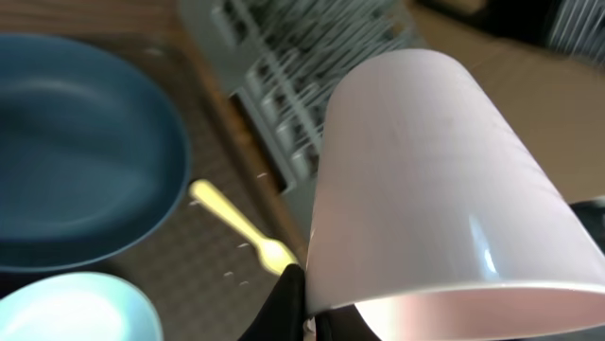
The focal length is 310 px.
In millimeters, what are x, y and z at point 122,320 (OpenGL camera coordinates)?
(-150, -123, -250)

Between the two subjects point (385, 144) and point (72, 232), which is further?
point (72, 232)

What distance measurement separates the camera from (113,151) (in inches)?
12.17

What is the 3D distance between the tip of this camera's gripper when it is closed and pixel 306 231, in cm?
32.1

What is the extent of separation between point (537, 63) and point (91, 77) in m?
0.847

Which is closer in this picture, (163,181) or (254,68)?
(163,181)

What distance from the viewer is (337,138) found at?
0.331ft

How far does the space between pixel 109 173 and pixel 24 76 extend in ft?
0.358

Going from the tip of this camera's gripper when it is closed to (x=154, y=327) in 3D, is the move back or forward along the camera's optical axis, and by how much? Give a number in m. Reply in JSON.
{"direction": "forward", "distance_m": 0.147}

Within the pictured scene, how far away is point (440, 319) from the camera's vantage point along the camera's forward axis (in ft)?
0.367

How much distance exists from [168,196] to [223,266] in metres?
0.101

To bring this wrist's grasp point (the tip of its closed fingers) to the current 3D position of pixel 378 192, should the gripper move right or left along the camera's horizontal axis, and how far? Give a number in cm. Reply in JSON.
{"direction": "right", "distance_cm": 1.9}

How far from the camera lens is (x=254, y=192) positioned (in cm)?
39.5

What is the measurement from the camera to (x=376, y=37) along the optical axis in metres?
0.643

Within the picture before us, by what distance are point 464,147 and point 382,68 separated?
4.5 cm

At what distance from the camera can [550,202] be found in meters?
0.071

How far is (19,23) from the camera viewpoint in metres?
0.302

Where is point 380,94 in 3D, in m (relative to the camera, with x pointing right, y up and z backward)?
(0.024, 0.025, -0.100)

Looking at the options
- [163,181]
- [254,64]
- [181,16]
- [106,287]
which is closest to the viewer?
[106,287]

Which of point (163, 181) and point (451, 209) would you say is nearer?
point (451, 209)

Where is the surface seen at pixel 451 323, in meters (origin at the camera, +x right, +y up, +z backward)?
(0.053, -0.055, -0.111)

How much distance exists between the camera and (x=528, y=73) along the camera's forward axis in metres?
0.703

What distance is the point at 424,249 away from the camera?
6.2cm

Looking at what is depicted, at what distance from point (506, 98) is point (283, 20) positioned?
0.583m

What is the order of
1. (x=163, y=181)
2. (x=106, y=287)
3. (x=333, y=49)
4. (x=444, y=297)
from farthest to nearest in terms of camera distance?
(x=333, y=49) > (x=163, y=181) > (x=106, y=287) > (x=444, y=297)

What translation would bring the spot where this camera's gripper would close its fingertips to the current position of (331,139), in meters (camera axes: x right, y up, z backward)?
(0.010, 0.044, -0.010)

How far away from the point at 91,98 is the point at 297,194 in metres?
0.249
